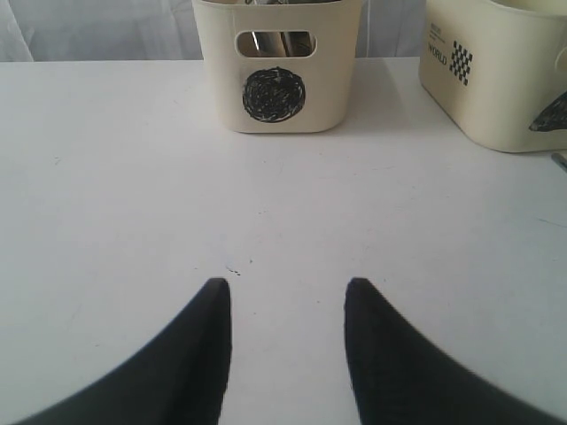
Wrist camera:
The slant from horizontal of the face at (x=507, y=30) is 83°.
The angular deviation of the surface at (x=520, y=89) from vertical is 8°.
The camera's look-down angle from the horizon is 39°.
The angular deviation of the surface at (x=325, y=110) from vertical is 6°.
